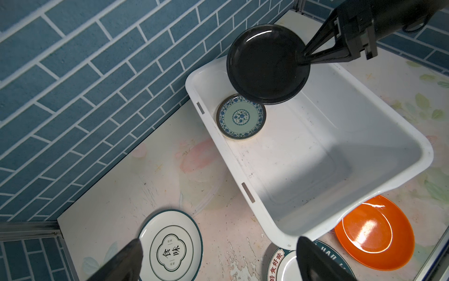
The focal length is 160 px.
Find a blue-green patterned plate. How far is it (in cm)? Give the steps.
Pixel: (240, 114)
Edge pixels: (218, 109), (261, 128)
Size in the image = sqrt((261 - 218)**2 + (128 - 109)**2) = 47 px
True size ~ 14.6 cm
Distance = focal length * true size / size in the image = 160 * 14.6 / 47 = 49.7 cm
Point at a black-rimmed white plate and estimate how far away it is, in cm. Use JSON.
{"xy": [170, 235], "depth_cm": 41.7}
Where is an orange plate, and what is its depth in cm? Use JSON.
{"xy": [374, 231], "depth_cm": 35.5}
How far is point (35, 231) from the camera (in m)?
0.460
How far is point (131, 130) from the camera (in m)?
0.496
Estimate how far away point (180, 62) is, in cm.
46.7
